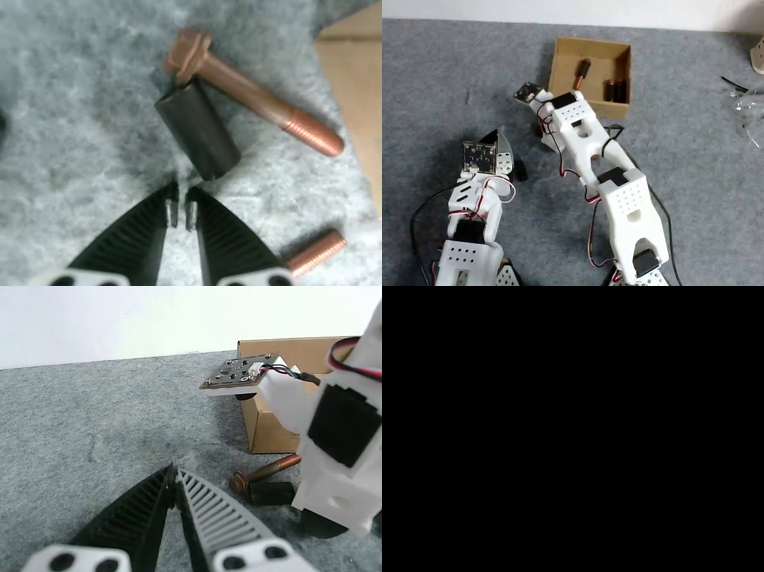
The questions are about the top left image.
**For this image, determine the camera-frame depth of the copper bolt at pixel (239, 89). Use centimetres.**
8.4 centimetres

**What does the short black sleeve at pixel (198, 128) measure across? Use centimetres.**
1.7 centimetres

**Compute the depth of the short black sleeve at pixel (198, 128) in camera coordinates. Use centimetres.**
8.8 centimetres

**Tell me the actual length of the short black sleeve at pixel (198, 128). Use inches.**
1.4 inches

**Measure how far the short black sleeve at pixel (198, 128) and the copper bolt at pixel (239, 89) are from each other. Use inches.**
0.7 inches

